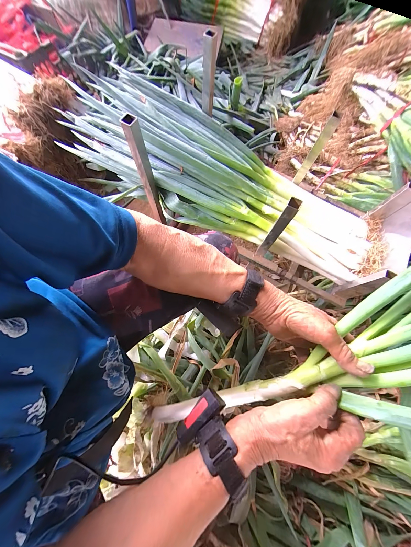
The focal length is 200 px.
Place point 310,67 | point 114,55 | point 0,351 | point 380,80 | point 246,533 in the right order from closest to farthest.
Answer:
1. point 0,351
2. point 246,533
3. point 380,80
4. point 114,55
5. point 310,67

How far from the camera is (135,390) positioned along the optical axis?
0.520 m

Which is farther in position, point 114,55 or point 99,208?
point 114,55

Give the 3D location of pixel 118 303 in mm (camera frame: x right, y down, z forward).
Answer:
(-139, 48, 324)

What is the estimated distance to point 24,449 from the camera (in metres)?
0.169

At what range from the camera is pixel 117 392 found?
32.2 centimetres

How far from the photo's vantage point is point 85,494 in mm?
283

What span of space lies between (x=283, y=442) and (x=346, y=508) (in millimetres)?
641

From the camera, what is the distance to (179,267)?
0.823ft

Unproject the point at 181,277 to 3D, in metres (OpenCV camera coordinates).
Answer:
(-0.030, 0.005, 0.255)

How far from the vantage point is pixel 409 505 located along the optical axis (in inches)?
20.93

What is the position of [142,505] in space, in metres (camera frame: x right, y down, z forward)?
(-0.062, 0.227, 0.197)

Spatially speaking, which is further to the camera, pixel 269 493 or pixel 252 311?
pixel 269 493

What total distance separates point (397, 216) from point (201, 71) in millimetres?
859

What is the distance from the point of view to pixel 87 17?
90.9cm

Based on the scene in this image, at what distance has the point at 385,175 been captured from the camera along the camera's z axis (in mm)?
754

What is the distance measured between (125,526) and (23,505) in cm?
9.1

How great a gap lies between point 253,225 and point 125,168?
1.247 ft

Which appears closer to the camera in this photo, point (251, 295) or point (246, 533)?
point (251, 295)

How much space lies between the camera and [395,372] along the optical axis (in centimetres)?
21.7

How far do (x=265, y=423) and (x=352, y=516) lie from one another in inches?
24.44

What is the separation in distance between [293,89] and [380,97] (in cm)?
48.5

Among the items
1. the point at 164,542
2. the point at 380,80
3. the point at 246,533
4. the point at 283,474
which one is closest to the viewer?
the point at 164,542
